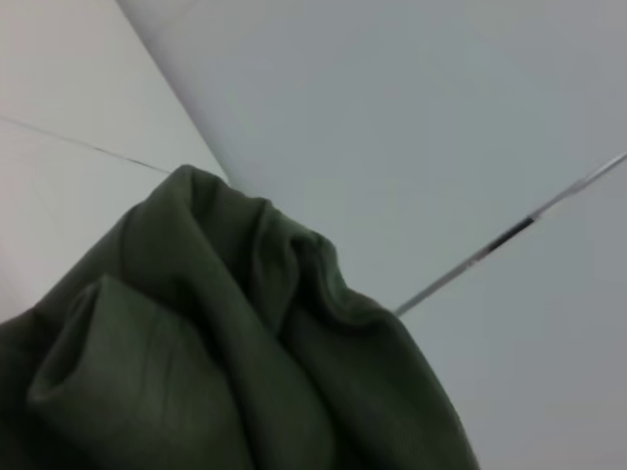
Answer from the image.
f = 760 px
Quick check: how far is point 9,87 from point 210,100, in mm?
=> Roughly 293 mm.
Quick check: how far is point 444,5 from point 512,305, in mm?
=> Roughly 263 mm.
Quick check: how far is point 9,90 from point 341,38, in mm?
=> Roughly 330 mm.
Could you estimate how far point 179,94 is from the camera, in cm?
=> Roughly 75.3 cm.
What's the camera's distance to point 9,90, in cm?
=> Roughly 46.2 cm.
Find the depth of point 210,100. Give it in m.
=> Roughly 0.742 m.
